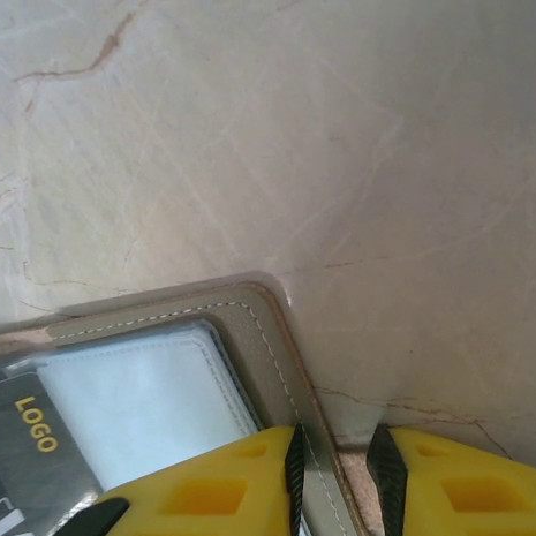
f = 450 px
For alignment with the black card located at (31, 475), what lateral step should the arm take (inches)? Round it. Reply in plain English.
The sideways correction needed to align the end effector with the black card located at (31, 475) is 3 in left.
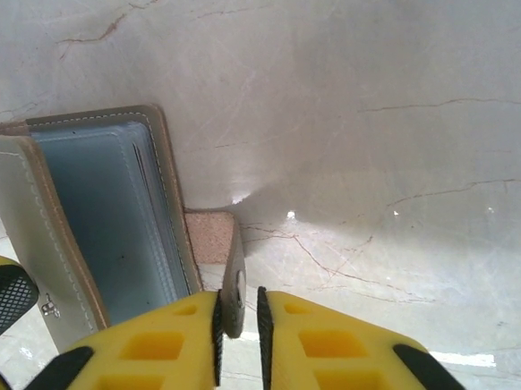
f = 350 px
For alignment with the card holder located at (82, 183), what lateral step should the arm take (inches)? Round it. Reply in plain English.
The sideways correction needed to align the end effector with the card holder located at (82, 183) is 2 in left.
